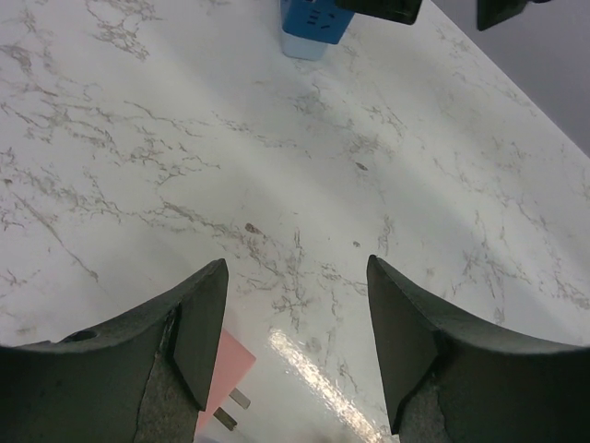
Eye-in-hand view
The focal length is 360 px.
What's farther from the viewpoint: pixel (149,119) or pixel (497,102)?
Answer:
Pixel (497,102).
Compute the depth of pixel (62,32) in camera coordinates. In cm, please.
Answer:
30.9 centimetres.
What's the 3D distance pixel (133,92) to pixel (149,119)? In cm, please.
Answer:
2.9 centimetres.
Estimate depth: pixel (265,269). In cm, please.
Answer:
29.5 centimetres.
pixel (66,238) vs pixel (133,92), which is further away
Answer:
Pixel (133,92).
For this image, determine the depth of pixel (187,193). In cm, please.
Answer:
29.7 centimetres.
